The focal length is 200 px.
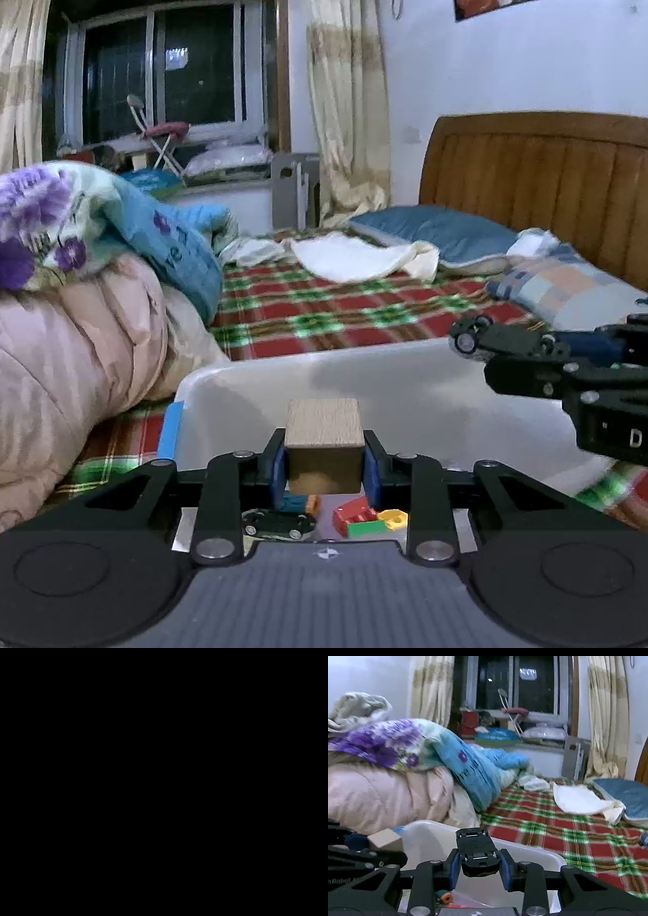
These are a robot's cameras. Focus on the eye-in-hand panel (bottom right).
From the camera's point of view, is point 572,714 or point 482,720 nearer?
point 572,714

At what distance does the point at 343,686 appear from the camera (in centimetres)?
119.0

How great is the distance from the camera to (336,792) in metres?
0.391

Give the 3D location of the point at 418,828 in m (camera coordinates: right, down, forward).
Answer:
(-0.125, 0.075, 0.336)

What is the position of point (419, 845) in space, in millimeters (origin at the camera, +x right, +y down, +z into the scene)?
(-127, 109, 339)

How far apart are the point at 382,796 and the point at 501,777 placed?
747 millimetres

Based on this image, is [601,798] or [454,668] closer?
[601,798]

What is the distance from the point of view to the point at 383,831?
188mm

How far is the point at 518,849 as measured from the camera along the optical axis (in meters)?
0.281

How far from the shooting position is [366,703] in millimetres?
520

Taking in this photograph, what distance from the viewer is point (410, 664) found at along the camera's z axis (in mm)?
1997

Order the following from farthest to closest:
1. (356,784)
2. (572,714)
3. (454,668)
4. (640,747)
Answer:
(454,668) → (572,714) → (640,747) → (356,784)

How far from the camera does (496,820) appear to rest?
69.6cm

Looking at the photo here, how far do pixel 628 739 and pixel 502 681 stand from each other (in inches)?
71.49

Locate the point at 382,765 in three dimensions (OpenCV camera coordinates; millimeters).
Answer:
(-292, -63, 493)

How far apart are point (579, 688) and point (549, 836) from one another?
1841mm

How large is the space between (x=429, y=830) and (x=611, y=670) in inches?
87.94

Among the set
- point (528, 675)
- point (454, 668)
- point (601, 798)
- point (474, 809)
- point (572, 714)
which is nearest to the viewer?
point (474, 809)

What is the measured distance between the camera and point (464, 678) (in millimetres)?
2554

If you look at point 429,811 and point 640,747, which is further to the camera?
point 640,747

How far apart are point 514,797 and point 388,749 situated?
653 millimetres

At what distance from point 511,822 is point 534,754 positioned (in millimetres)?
1543

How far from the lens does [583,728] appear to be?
1836 mm
